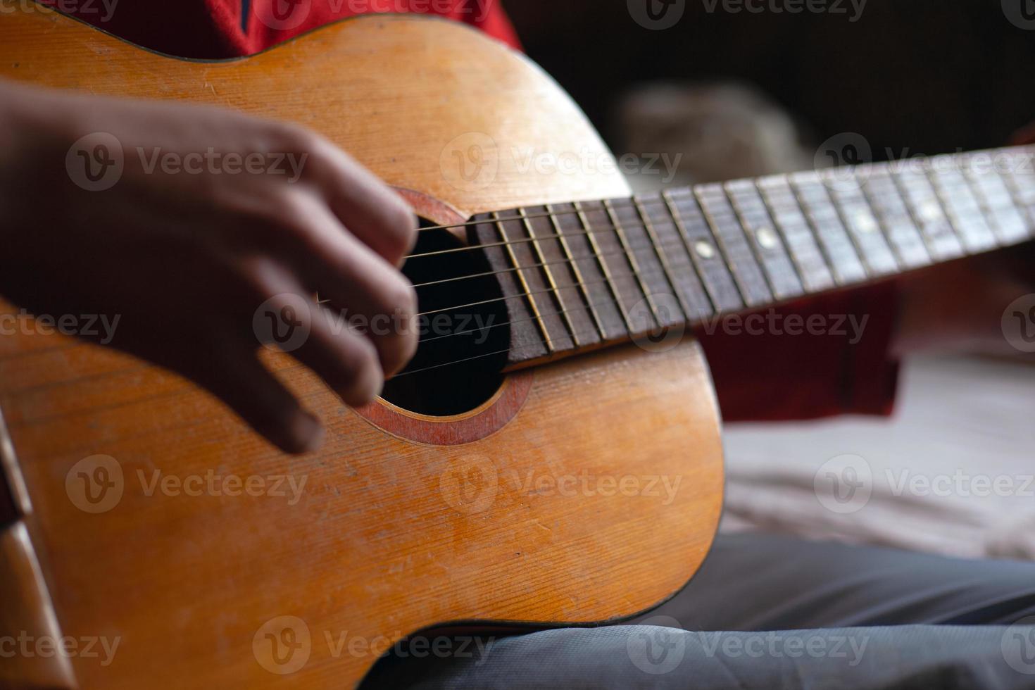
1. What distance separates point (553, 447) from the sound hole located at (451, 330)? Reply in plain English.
Measured in 3D, the distance from point (553, 447) to the sound hole located at (451, 330) is 60 mm.
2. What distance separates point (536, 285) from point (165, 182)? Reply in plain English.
Measured in 3D, the distance from point (536, 285) to point (165, 182) is 171 mm.
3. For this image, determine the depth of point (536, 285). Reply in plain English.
Measured from the camera, point (536, 285) is 367 mm away.
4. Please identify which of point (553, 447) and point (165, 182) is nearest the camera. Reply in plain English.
Measured from the camera, the closer of point (553, 447) and point (165, 182) is point (165, 182).
